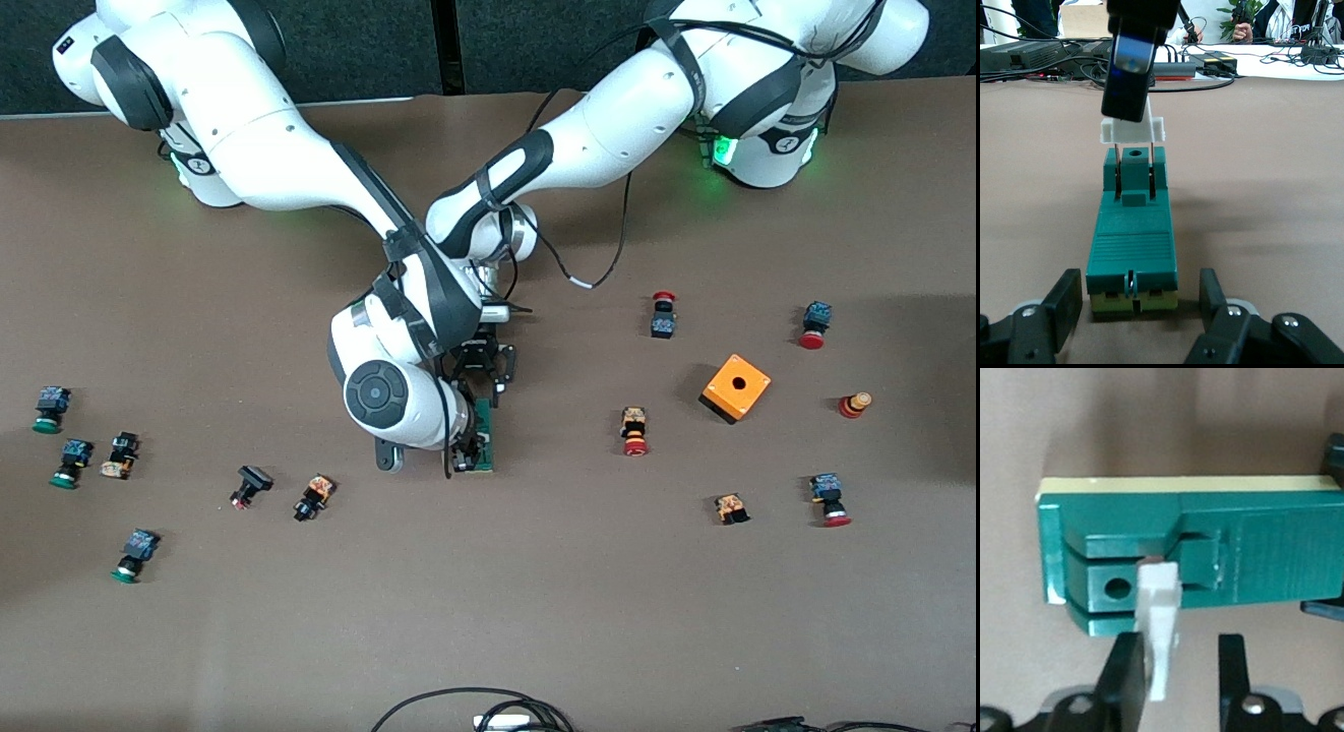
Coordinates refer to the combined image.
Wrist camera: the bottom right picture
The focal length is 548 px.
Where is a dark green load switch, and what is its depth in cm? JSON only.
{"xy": [1234, 540], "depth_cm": 20.2}
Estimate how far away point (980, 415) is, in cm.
20.2
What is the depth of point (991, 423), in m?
0.203
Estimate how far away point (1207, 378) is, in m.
0.209
